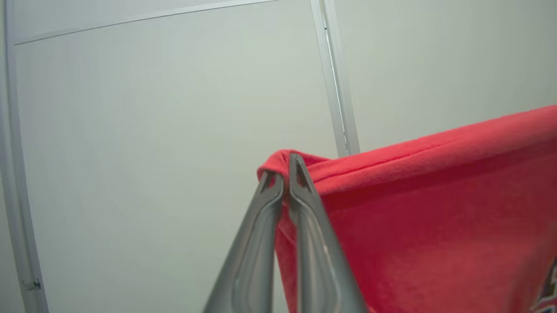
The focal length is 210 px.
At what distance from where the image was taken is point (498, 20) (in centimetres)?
61.5

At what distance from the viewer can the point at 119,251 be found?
0.547 metres

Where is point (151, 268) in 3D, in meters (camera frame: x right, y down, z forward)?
(-0.343, 0.319, 0.563)

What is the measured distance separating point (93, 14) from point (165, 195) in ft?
1.590

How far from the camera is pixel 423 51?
60.8cm

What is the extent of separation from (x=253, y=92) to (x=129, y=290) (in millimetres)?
633

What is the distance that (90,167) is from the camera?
0.523 meters

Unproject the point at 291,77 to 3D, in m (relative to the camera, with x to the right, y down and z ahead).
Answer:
(0.036, -0.200, 0.583)

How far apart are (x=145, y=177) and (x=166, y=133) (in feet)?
0.410

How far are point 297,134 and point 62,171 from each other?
0.613 meters

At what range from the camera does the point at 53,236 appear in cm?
51.8

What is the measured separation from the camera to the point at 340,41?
580 mm

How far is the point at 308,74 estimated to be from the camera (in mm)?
589

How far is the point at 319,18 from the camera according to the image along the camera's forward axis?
1.895 feet

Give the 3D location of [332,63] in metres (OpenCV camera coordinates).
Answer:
(0.151, -0.244, 0.592)

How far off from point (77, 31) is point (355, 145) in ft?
2.551

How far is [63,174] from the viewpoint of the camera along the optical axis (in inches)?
20.22

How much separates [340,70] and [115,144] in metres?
0.623
